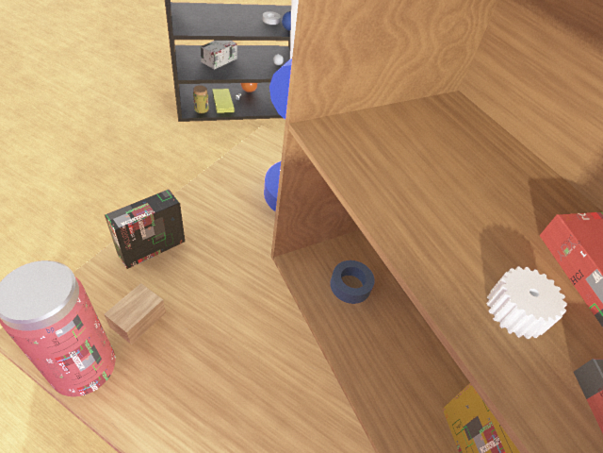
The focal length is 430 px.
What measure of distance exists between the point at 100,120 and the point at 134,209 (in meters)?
1.462

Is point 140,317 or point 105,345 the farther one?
point 140,317

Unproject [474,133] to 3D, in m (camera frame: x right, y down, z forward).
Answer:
(0.175, -0.094, 0.435)

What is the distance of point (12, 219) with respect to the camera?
4.544 ft

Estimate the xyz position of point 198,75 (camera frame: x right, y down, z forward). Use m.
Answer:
(-0.409, -0.596, 1.710)

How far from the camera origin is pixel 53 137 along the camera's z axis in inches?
65.36

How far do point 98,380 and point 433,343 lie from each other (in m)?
0.369

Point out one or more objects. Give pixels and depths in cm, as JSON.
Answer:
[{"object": "jar", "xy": [57, 327], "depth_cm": 33.9}, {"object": "block", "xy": [136, 313], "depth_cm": 46.8}, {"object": "box", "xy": [146, 227], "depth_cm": 51.0}]

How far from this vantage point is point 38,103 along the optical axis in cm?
178.4

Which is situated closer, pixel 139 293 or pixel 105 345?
pixel 105 345

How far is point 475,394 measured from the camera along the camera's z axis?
1.312 ft

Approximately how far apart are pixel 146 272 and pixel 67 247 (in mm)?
963

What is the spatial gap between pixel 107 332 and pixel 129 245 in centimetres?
10.1

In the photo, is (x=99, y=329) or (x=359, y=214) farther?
(x=99, y=329)

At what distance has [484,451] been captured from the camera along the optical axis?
0.391 metres

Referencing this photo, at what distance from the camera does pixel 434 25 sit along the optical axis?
1.321 ft

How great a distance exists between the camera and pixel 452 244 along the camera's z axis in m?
0.332

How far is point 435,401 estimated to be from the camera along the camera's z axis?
0.466 metres
